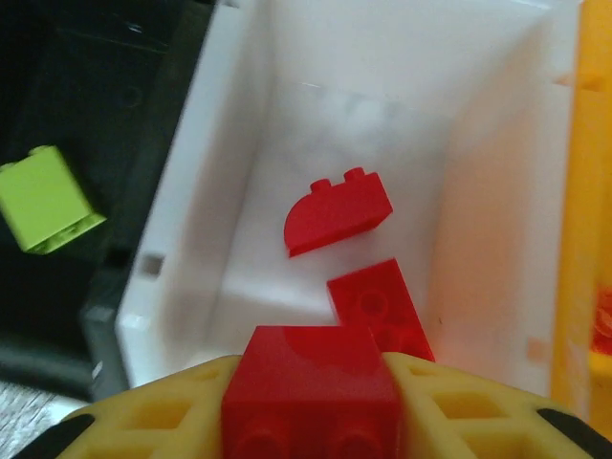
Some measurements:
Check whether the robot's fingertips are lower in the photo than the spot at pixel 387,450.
no
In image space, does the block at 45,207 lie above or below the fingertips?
above
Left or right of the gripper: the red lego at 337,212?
right
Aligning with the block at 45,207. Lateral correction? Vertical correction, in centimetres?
left by 11.7 / up by 1.1
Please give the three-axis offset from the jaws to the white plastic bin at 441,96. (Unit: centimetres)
right by 6.5 / up by 5.4 / forward by 12.4
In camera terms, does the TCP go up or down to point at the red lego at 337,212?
up
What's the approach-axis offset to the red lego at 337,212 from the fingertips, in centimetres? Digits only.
7.8
